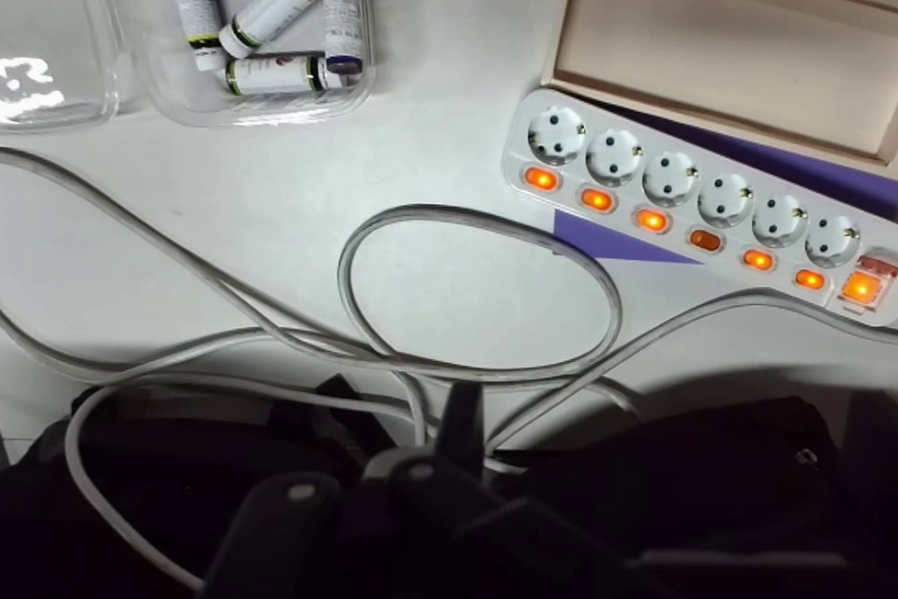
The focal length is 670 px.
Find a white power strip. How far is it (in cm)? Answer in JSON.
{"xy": [768, 232], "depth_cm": 49.1}
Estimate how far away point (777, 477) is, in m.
0.46
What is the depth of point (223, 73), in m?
0.47
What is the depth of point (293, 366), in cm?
56.5
